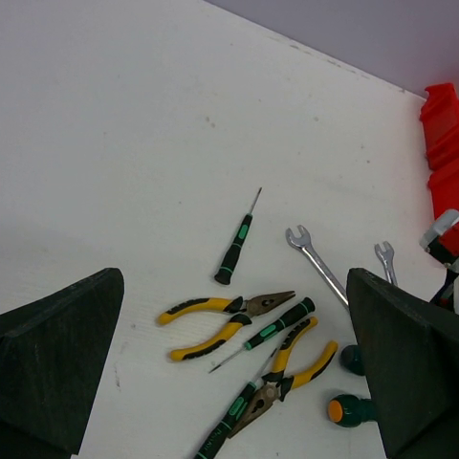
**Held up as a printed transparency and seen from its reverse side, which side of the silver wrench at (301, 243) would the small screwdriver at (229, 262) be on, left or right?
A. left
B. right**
B

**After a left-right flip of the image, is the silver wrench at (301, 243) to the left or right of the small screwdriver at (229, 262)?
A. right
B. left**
B

